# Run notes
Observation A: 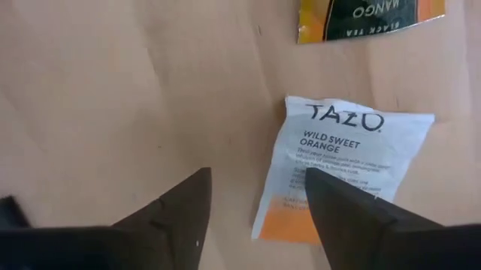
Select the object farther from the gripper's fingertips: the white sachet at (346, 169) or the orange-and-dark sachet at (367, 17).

orange-and-dark sachet

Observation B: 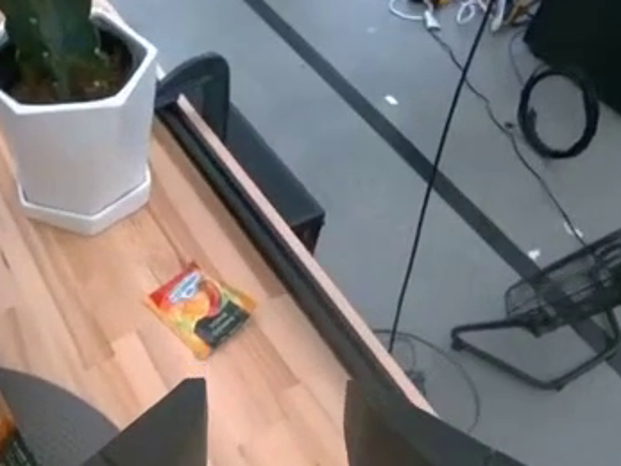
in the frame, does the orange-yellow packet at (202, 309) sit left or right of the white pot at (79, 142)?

right

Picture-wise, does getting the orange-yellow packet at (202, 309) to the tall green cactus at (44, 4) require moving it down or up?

up

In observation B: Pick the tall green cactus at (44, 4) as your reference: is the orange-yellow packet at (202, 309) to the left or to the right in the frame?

right

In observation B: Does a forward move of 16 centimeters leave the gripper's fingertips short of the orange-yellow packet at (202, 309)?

Yes

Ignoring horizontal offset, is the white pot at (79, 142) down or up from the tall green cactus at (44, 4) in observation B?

down

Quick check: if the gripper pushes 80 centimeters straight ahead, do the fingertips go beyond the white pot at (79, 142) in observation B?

Yes

